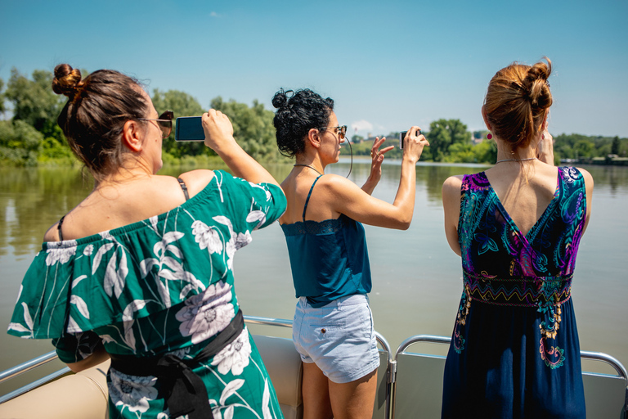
Question: Which lies at a shorter distance from the camera: the blue tank top at x=327, y=258 or the point at x=518, y=287? Tell me briefly.
Answer: It's the point at x=518, y=287.

Question: Which lies at a shorter distance from the camera: the point at x=328, y=340 or the point at x=548, y=340? Tell me briefly.
Answer: It's the point at x=548, y=340.

Question: Which lies at a shorter distance from the camera: the necklace at x=516, y=159 or the point at x=150, y=205? Tell me briefly.
Answer: It's the point at x=150, y=205.

